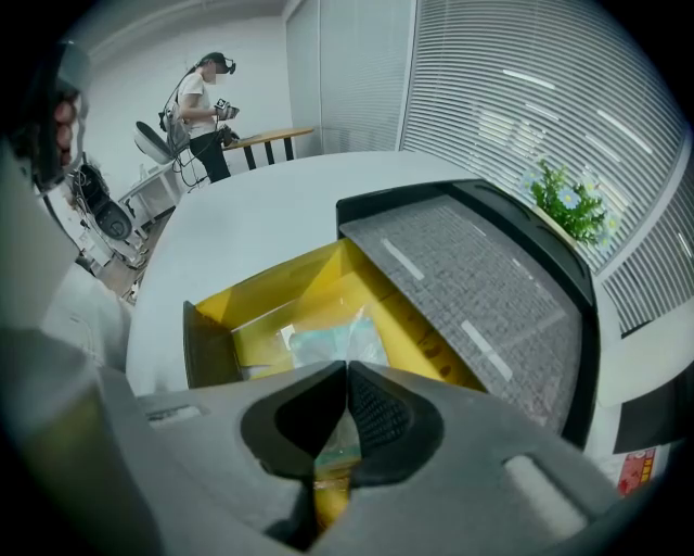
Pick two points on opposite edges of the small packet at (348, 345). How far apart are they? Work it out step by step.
Physical size ≈ 6.6 cm
Endpoints: (295, 366), (379, 334)
Size in the image = √((379 − 295)² + (366 − 334)²) = 90 px
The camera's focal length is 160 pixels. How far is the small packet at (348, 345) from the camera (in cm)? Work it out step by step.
Distance from the camera = focal length × physical size ÷ size in the image = 160 × 6.6 ÷ 90 = 11.7 cm
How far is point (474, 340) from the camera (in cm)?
6.6
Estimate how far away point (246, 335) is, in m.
0.121
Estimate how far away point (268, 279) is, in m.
0.111
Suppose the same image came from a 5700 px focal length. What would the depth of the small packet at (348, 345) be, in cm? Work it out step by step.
Distance from the camera = focal length × physical size ÷ size in the image = 5700 × 6.6 ÷ 90 = 418.0 cm
